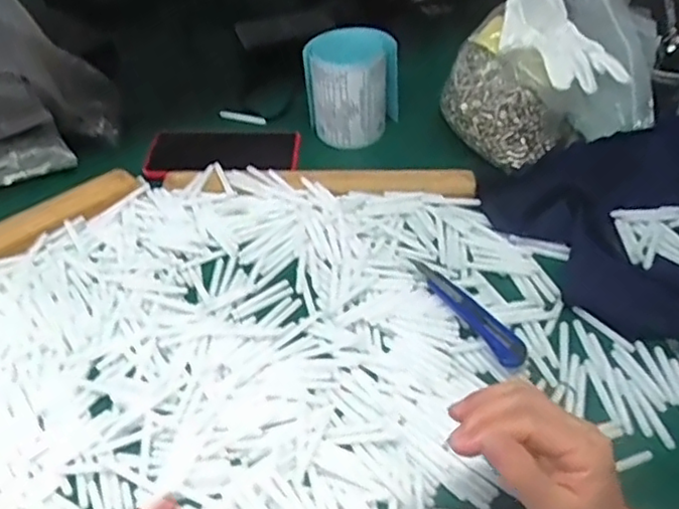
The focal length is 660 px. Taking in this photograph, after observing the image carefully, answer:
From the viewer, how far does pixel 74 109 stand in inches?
29.25

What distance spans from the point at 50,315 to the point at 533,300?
41.3 centimetres

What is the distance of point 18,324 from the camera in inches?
22.07

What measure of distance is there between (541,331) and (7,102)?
586 millimetres

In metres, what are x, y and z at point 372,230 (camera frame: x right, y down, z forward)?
(0.031, -0.022, 0.630)

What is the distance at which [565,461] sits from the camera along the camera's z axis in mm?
359

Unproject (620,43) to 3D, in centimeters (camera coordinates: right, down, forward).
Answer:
(27.4, -20.6, 64.7)

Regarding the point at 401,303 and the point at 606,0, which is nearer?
the point at 401,303

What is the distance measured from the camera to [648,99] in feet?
2.060

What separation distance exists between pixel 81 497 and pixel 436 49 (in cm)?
76.7

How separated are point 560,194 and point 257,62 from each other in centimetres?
45.6

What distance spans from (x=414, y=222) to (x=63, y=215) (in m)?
0.341

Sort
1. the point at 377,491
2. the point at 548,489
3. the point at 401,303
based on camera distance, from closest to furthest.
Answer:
the point at 548,489, the point at 377,491, the point at 401,303

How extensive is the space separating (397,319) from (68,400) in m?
0.268

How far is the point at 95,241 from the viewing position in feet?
2.073

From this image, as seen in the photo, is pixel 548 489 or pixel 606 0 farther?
pixel 606 0

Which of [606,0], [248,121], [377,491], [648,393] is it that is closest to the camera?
[377,491]

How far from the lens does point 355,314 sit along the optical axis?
0.564 m

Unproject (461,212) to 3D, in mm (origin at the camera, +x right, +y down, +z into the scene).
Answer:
(120, -41, 651)

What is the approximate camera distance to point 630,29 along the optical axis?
632mm

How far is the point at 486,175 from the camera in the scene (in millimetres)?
680

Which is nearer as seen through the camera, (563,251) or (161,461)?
(161,461)

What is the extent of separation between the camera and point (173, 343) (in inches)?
21.41
